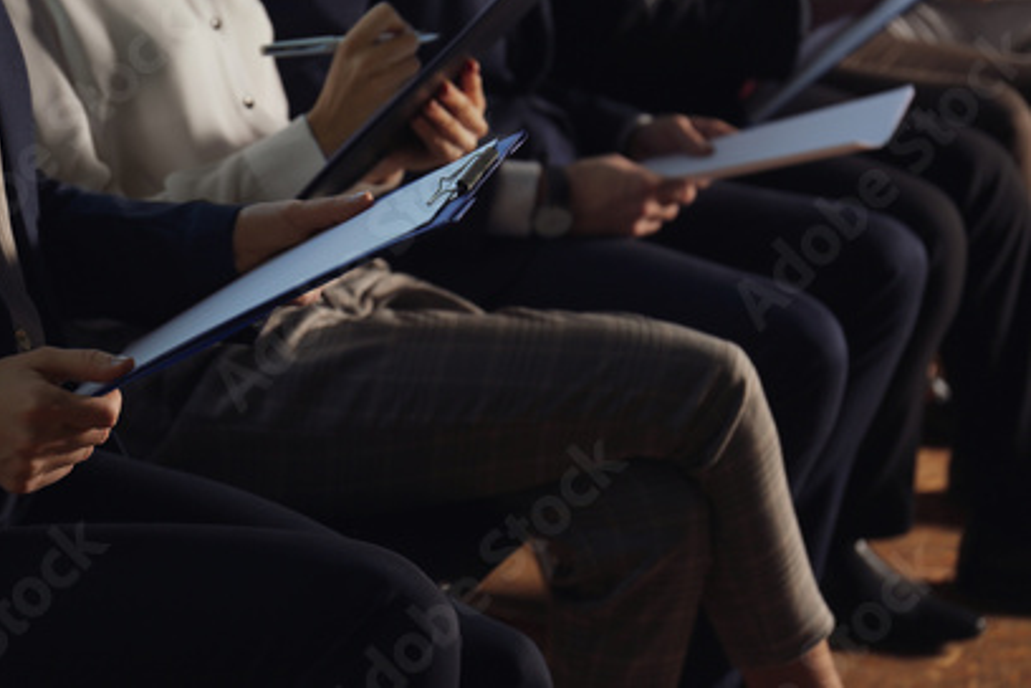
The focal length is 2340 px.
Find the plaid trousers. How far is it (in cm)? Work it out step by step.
Location: (524, 446)
Edge pixels: (190, 360), (807, 562)
Apparent span = √((807 − 190)² + (562 − 360)²) = 649 px
Physical span ≈ 50.7 cm
Depth = focal length × physical span / apparent span = 2340 × 50.7 / 649 = 182.8 cm
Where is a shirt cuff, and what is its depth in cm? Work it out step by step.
Location: (286, 160)
Edge pixels: (264, 198), (309, 125)
Apparent span = √((309 − 264)² + (198 − 125)²) = 86 px
Physical span ≈ 6.9 cm
Depth = focal length × physical span / apparent span = 2340 × 6.9 / 86 = 187.7 cm
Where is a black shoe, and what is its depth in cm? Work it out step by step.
Location: (890, 608)
Edge pixels: (827, 583), (974, 636)
Apparent span = √((974 − 827)² + (636 − 583)²) = 156 px
Physical span ≈ 16.0 cm
Depth = focal length × physical span / apparent span = 2340 × 16.0 / 156 = 240.0 cm
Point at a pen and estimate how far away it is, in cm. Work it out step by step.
Location: (322, 44)
Edge pixels: (261, 51), (438, 36)
Apparent span = √((438 − 261)² + (51 − 36)²) = 178 px
Physical span ≈ 14.8 cm
Depth = focal length × physical span / apparent span = 2340 × 14.8 / 178 = 194.6 cm
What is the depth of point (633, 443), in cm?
182.4
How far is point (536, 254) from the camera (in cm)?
218.5
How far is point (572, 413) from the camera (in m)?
1.81
